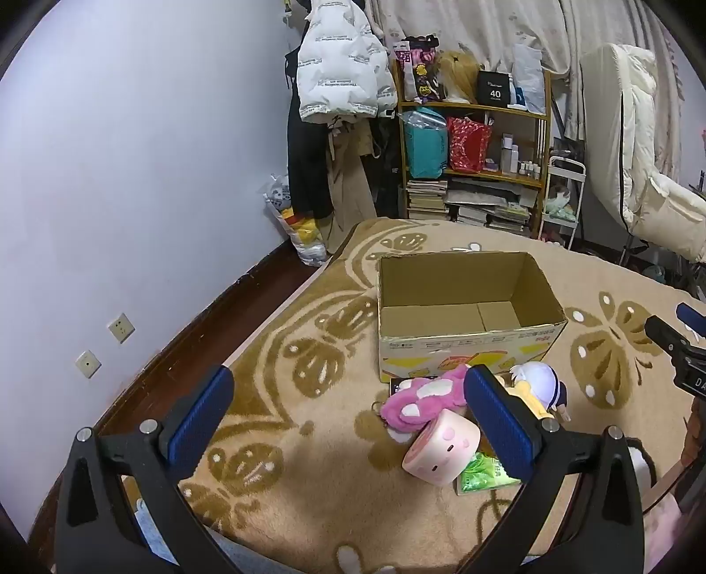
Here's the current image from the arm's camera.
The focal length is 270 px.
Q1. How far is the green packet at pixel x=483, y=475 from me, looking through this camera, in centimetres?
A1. Estimated at 21.1 centimetres.

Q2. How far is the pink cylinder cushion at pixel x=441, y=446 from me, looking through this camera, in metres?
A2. It's about 0.214 metres away.

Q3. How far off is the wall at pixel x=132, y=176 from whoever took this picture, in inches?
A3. It's 25.8 inches away.

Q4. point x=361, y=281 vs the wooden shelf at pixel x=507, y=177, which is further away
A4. The farther one is the wooden shelf at pixel x=507, y=177.

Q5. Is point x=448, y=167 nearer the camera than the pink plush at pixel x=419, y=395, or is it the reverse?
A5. The nearer one is the pink plush at pixel x=419, y=395.

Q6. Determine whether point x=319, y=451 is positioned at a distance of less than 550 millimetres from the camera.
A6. Yes

